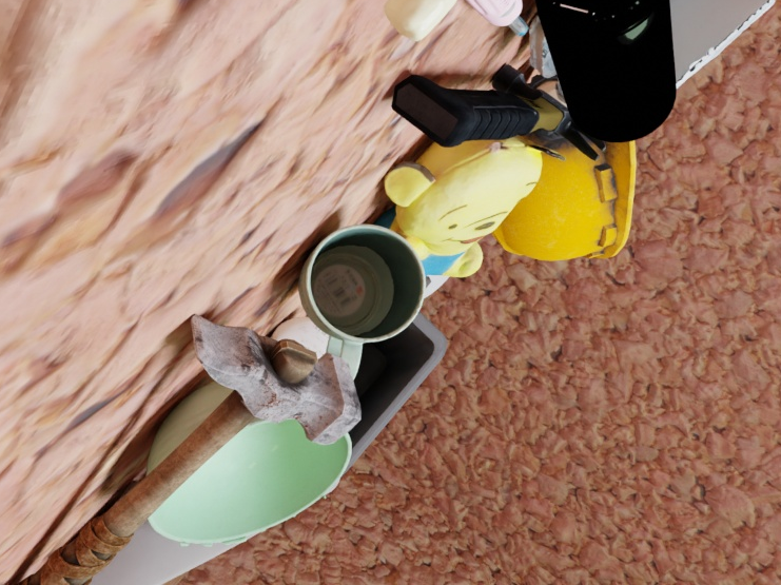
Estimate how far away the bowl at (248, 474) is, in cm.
71.6
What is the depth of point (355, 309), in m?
0.67
